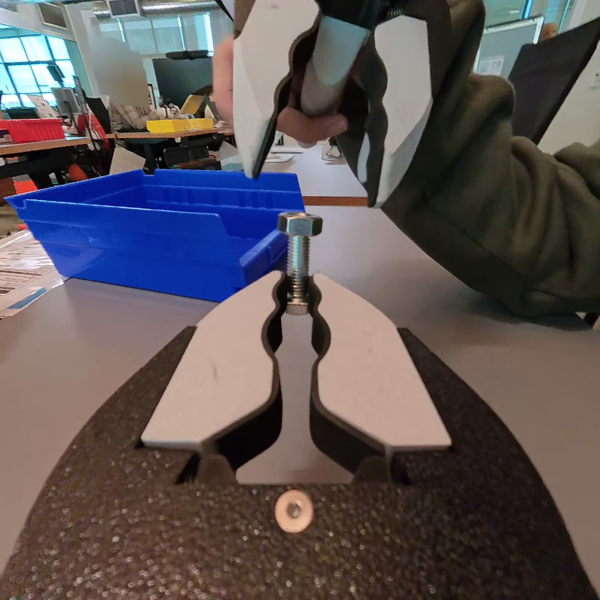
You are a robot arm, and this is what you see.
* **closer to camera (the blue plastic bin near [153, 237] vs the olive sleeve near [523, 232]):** The olive sleeve
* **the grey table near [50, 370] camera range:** 10 inches
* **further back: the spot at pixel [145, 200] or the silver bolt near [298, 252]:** The spot at pixel [145, 200]
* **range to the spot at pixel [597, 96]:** 116 inches
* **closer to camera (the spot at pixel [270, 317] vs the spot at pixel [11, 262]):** The spot at pixel [270, 317]
